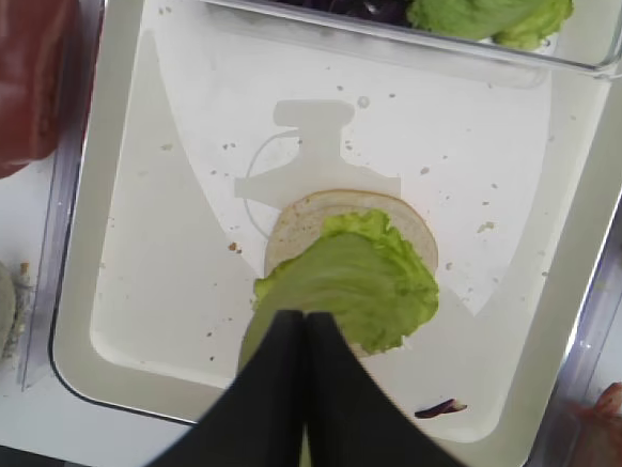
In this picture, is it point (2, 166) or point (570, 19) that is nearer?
point (2, 166)

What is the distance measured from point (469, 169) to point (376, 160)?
1.88 inches

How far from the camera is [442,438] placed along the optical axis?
0.302m

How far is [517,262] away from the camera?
0.916 feet

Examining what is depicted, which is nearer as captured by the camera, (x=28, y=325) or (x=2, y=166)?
(x=2, y=166)

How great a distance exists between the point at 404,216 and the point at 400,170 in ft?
0.081

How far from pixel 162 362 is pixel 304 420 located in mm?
208

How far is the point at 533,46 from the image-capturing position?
249mm

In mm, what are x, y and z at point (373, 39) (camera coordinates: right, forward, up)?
(31, 255, 96)

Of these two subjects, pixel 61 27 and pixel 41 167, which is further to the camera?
pixel 41 167

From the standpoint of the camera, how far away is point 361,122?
26.4 centimetres

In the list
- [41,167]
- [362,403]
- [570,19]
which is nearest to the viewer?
[362,403]

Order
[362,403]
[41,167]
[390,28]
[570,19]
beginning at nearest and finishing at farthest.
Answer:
1. [362,403]
2. [390,28]
3. [570,19]
4. [41,167]

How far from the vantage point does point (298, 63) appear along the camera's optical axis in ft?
0.847

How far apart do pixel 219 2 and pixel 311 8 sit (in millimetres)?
42

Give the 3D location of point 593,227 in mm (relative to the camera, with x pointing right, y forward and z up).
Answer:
(139, 260, 3)

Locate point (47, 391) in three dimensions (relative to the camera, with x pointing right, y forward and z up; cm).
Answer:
(-14.7, 29.7, -8.8)

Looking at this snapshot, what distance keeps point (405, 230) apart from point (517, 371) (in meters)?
0.105

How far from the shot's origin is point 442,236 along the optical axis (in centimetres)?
27.7

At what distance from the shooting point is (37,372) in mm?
294

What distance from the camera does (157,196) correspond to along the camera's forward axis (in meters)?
0.274

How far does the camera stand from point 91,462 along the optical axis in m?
0.307

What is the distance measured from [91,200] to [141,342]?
0.084 m
